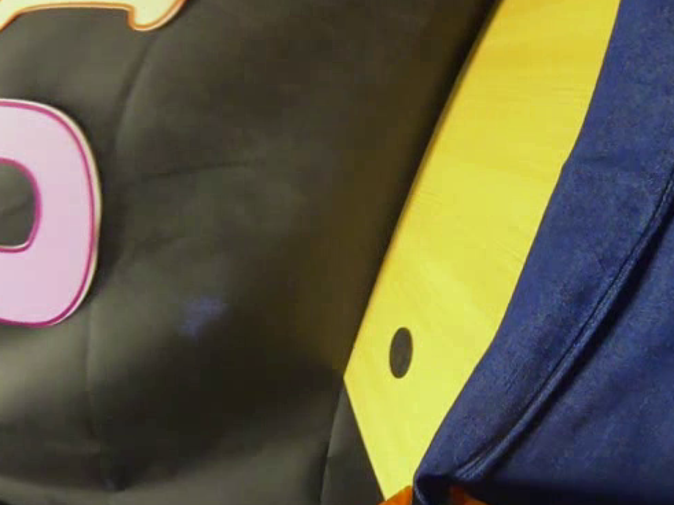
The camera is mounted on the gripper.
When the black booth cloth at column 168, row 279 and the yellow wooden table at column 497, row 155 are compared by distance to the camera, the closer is the yellow wooden table.
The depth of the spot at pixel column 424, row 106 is 0.482 meters.
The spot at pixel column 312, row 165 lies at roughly 0.469 meters from the camera.
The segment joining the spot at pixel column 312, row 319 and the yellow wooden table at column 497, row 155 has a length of 0.311 meters.
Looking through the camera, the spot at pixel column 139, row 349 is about 0.481 meters away.
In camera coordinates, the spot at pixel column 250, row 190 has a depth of 0.458 meters.
